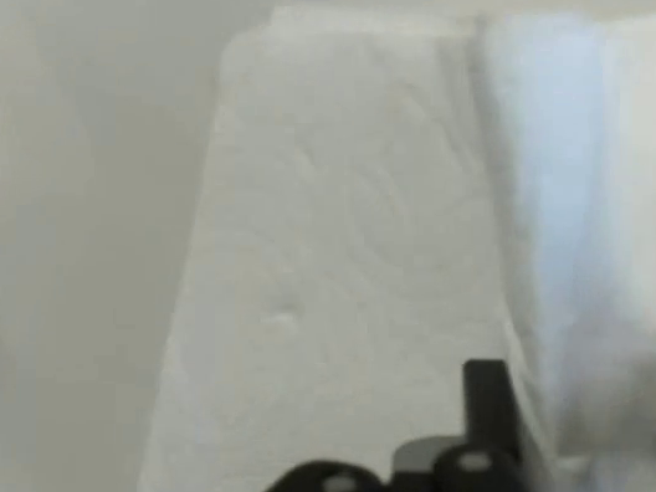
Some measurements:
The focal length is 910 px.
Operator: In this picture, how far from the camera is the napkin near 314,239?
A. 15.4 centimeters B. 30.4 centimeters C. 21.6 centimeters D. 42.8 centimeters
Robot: C.
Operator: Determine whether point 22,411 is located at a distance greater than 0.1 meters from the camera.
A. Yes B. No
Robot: A.
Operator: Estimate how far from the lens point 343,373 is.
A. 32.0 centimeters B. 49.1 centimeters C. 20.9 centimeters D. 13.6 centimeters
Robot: C.
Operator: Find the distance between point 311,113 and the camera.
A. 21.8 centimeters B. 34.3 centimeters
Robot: A.
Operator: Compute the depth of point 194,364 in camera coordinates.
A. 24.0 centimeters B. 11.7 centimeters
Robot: A.
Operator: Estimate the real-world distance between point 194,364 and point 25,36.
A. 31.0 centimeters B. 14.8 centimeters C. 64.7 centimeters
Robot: B.
